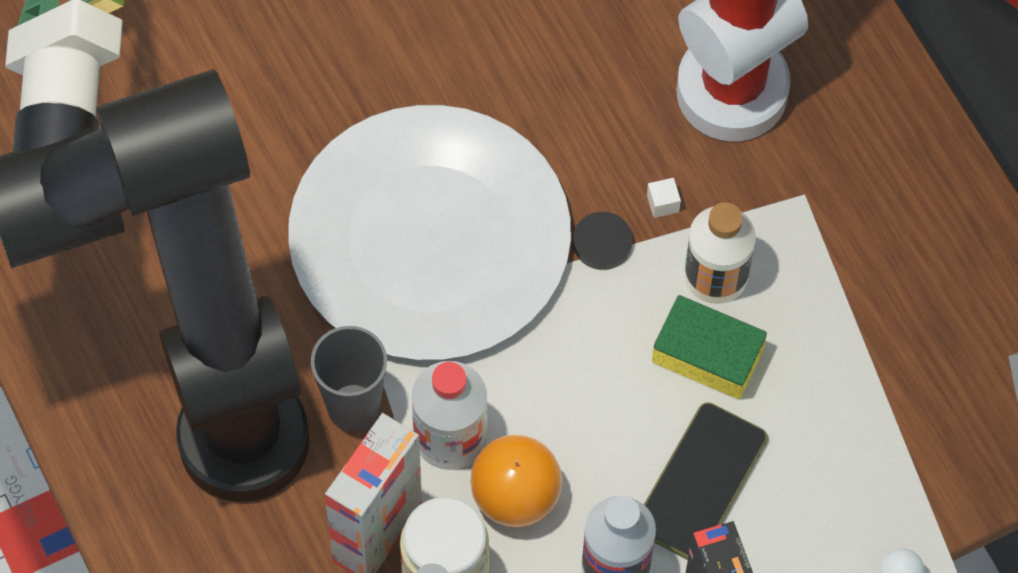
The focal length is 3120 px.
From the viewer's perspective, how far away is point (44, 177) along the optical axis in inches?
99.20

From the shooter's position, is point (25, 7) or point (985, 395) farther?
point (985, 395)

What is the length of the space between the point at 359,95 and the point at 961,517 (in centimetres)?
69.9

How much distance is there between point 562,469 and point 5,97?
2.143 ft

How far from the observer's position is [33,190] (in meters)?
2.519

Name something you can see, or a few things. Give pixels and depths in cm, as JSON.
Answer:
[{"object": "bottle", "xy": [618, 537], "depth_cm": 268.1}, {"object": "phone", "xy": [703, 476], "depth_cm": 282.0}]

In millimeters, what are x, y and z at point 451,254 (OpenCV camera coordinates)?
(-54, -30, 2915)

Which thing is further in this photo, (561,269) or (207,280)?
(561,269)

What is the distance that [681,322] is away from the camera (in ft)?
9.352

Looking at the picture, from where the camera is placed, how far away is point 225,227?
2.517m

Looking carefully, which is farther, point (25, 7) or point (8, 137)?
point (8, 137)

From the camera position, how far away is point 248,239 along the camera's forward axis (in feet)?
9.593

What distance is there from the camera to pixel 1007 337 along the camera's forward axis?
289.0cm

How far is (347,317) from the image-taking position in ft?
9.426

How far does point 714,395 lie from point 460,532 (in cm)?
30.9

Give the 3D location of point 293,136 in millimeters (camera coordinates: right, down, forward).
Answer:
(-206, -143, 2970)

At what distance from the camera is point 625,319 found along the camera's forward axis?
9.492 feet

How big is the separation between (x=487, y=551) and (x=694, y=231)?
359mm
